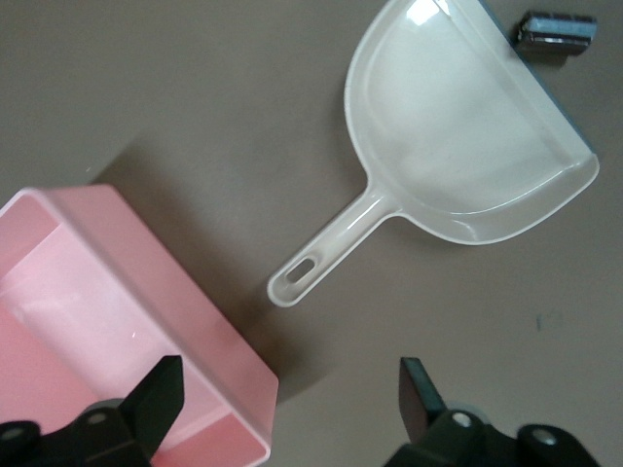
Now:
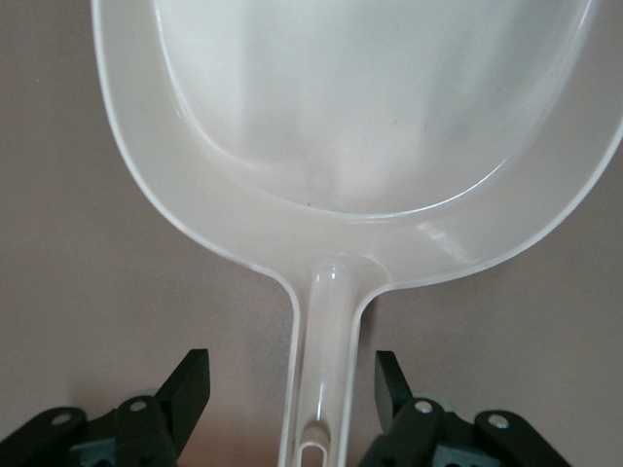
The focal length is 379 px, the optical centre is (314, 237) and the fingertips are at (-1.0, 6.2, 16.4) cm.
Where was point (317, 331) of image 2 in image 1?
[362, 210]
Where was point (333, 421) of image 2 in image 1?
[327, 259]
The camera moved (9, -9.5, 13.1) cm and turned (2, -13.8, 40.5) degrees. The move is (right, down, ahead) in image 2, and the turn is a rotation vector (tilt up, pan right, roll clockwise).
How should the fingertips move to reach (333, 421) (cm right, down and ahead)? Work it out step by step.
Same point in image 1: (327, 259)
Lens distortion: small
Without the rotation = (327, 259) rotated by (-2, 13.8, -40.5) degrees = (430, 226)
Parallax in y = 226 - 421 = -195 px
Pixels from centre = 226 - 237 = -11 px
Depth = (focal length * move down - pixels from centre * move ahead) / parallax = (379 * (-9.5) - (-11) * 13.1) / (-195) = (-3600.5 - (-144.1)) / (-195) = -3456.4 / (-195) = 17.7 cm
Right of the camera = (x - centre x) * depth / focal length = (333 - 314) * 17.7 / 379 = 0.9 cm
Down from the camera = (y - centre y) * depth / focal length = (421 - 237) * 17.7 / 379 = 8.6 cm
From the fingertips = (right, down, depth) - fingertips = (0.9, 8.6, 17.7) - (-1.0, 6.2, 16.4) = (1.9, 2.4, 1.3) cm
Between the fingers? no
